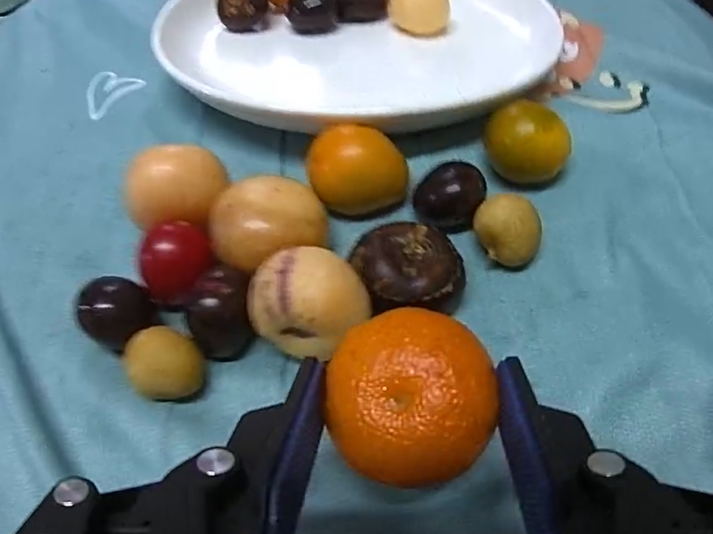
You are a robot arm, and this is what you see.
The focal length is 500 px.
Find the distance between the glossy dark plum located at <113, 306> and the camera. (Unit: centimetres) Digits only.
15.2
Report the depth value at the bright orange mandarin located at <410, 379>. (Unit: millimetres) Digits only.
106
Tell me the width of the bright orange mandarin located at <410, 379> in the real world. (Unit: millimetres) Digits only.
39
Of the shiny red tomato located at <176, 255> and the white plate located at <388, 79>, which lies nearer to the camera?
shiny red tomato
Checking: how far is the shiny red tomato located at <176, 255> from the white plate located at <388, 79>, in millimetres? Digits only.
163
